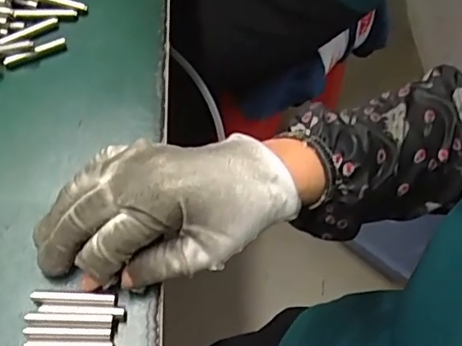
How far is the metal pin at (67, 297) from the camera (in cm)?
29.8
